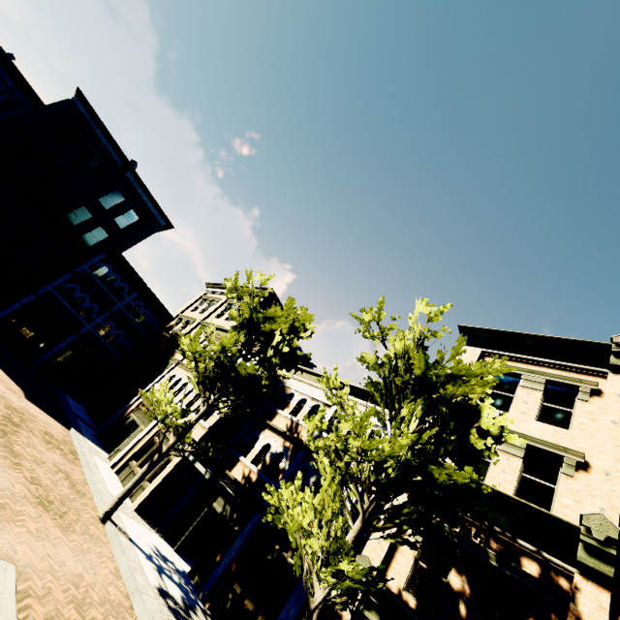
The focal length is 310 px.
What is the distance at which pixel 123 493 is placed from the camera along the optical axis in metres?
10.5

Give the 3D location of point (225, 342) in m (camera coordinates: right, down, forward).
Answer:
(-3.20, 1.23, 11.70)

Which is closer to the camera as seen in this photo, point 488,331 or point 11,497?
point 11,497

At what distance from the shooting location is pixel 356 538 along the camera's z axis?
24.9 feet

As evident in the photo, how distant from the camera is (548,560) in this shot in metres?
8.41

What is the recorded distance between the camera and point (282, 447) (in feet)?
46.9

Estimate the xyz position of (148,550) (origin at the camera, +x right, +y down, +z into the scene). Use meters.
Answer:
(-5.54, 8.26, 10.64)

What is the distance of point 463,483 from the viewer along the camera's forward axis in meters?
6.75

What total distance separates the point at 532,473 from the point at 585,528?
82.8 inches

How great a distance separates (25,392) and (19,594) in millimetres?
13613

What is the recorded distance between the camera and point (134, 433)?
56.9 feet

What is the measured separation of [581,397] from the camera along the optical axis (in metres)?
11.2

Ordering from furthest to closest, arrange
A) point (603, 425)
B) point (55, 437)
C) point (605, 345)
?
point (55, 437), point (605, 345), point (603, 425)

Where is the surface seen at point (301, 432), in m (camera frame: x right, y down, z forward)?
(-0.39, 5.74, 14.51)

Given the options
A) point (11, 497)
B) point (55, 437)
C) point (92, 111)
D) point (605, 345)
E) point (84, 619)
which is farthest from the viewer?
point (92, 111)

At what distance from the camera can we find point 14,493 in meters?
7.56

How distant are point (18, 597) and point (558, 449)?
13.9 m

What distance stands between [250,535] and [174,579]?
2.68 metres

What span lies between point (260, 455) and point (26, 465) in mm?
8461

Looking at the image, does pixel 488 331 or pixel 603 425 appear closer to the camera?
pixel 603 425

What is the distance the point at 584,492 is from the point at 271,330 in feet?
36.9

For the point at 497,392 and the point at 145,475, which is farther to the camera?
the point at 497,392

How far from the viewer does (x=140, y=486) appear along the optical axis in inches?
549
